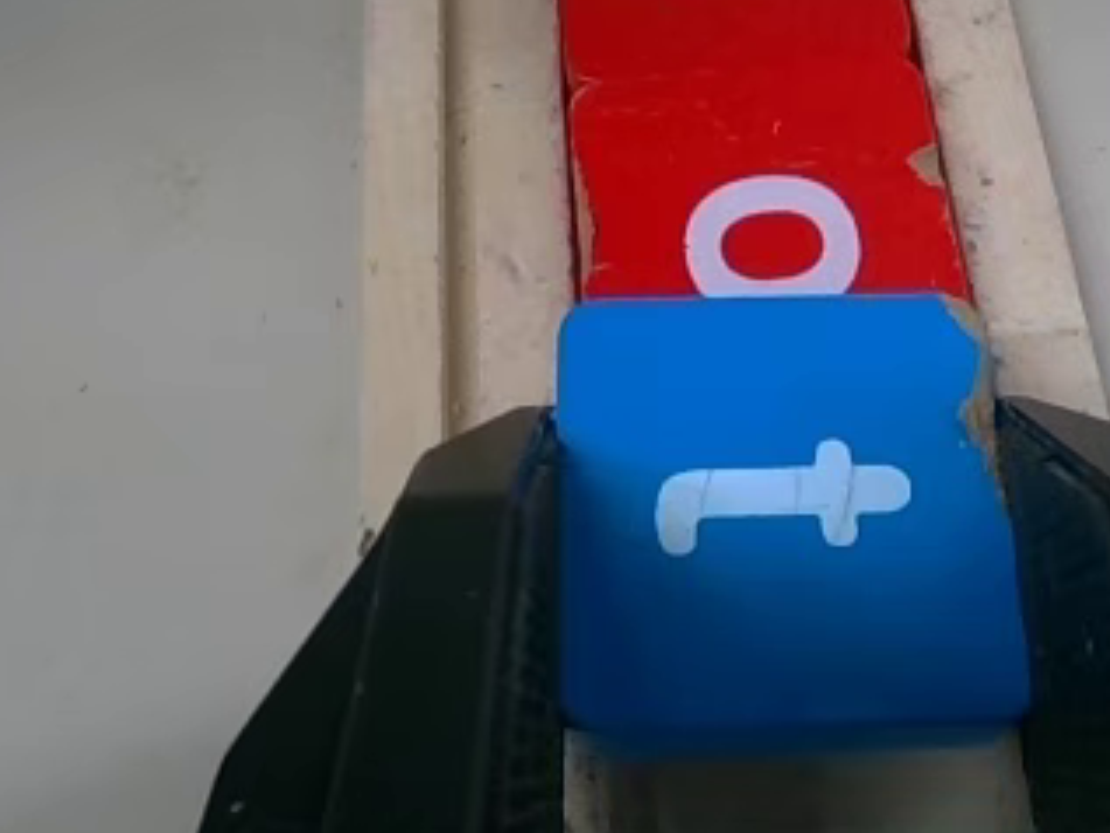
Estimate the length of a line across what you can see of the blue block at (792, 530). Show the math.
True size ≈ 3.0 cm
Opposite edges: (788, 299), (796, 751)
Size in pixels = √((796 − 788)² + (751 − 299)²) = 452 px
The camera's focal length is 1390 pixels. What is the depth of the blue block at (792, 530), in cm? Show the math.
Distance = focal length × true size / size in pixels = 1390 × 3.0 / 452 = 9.2 cm
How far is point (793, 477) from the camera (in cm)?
9.1
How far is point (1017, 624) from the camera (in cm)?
8.7
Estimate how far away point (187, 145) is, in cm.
13.2
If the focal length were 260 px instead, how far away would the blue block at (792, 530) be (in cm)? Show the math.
Distance = focal length × true size / size in pixels = 260 × 3.0 / 452 = 1.7 cm
